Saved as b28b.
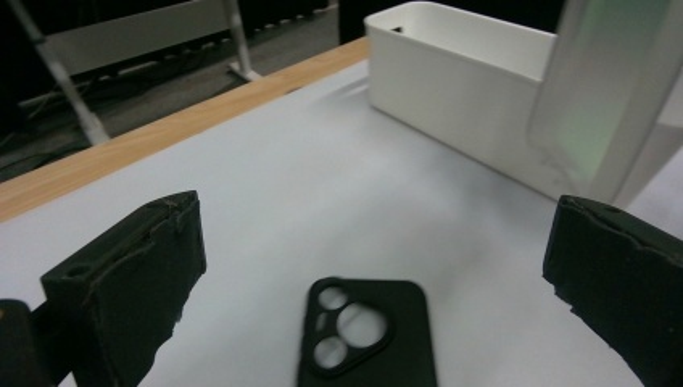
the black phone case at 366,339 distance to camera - 21 cm
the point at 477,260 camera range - 26 cm
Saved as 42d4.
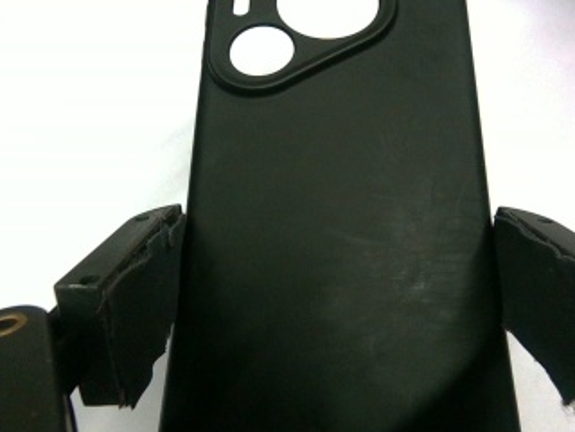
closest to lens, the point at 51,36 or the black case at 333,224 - the black case at 333,224
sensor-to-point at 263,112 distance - 9 cm
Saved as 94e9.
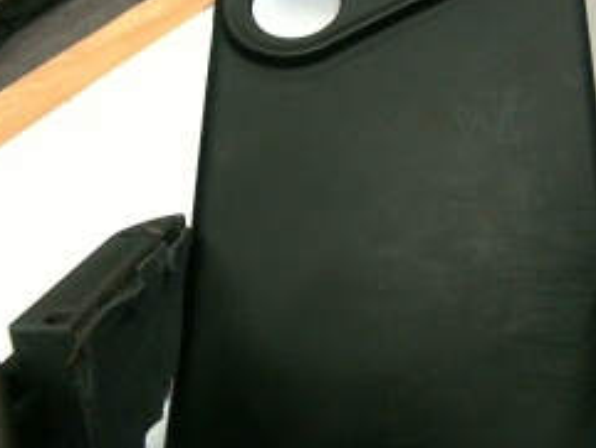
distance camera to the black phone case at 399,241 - 9 cm
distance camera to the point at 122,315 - 7 cm
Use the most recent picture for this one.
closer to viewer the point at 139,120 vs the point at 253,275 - the point at 253,275
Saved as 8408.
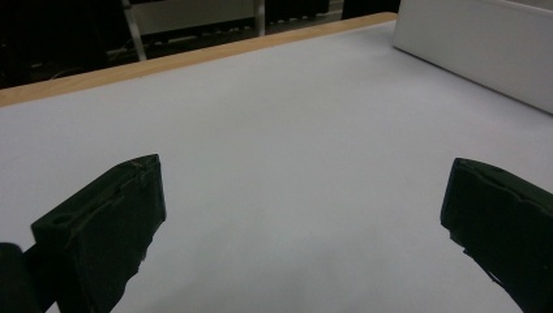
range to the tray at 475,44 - 35 cm
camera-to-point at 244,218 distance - 21 cm
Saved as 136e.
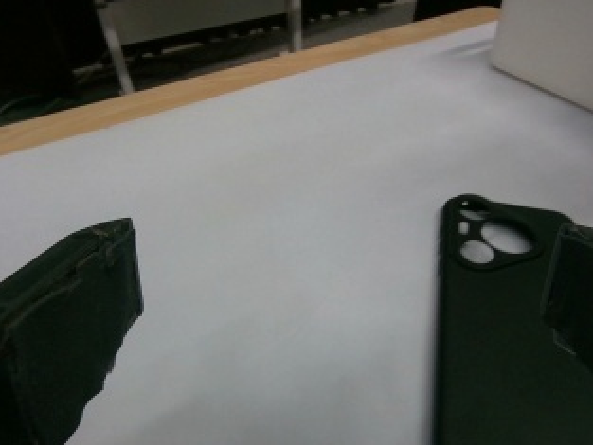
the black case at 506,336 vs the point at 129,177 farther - the point at 129,177
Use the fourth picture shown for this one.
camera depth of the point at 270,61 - 40 cm
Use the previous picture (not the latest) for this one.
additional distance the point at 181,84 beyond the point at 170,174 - 11 cm
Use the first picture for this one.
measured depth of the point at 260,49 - 211 cm
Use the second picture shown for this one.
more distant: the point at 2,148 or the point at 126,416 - the point at 2,148
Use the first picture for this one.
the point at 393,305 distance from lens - 22 cm
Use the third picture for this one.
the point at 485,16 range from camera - 10 cm
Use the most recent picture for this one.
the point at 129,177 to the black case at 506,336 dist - 26 cm
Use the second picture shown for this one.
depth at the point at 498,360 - 8 cm
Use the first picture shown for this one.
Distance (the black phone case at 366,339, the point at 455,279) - 8 cm
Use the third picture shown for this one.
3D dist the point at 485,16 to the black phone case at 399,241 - 5 cm
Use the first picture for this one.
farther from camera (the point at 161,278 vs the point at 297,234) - the point at 297,234
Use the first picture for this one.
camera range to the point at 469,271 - 25 cm
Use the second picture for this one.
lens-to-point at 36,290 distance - 17 cm
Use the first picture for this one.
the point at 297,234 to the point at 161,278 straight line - 21 cm
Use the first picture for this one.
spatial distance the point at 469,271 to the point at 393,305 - 7 cm
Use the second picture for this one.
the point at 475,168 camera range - 9 cm
